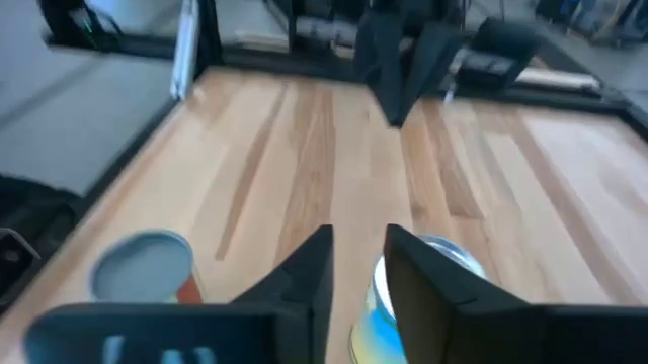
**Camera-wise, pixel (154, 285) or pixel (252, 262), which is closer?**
Pixel (154, 285).

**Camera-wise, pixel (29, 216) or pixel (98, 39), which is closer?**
Pixel (29, 216).

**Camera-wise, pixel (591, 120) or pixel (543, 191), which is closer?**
Pixel (543, 191).

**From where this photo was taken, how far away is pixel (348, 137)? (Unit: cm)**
About 45.6 cm.

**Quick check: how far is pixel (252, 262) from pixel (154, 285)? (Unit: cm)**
About 9.3 cm.

